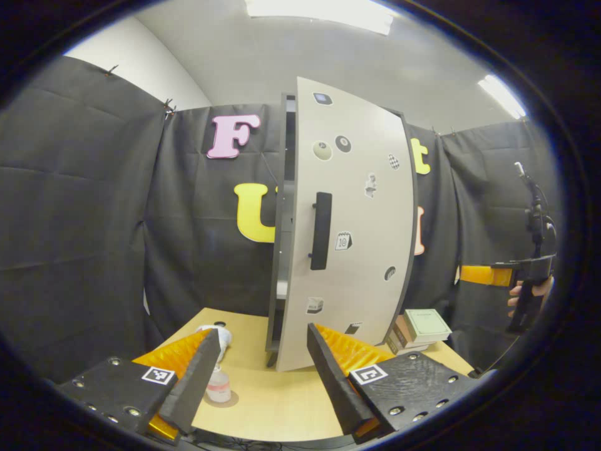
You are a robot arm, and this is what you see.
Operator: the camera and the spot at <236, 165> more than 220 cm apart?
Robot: no
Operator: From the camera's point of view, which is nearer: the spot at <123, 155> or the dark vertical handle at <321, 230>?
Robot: the dark vertical handle at <321, 230>
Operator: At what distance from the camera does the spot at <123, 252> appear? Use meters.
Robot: 0.660 m
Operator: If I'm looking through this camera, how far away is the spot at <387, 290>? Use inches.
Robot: 18.4 in
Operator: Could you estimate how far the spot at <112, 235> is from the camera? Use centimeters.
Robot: 60.2 cm
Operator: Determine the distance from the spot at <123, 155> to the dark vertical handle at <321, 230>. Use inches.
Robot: 40.0 in
